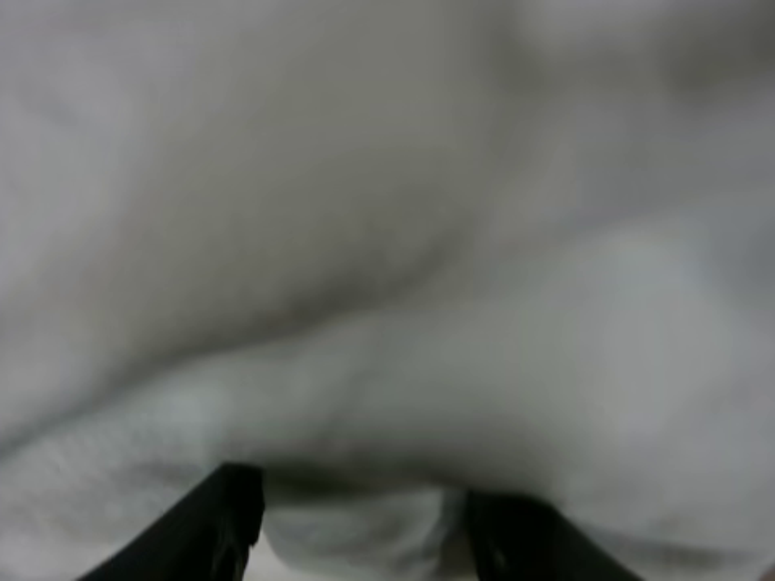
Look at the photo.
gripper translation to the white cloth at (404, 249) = Right: 1cm / up: 4cm / forward: 1cm.
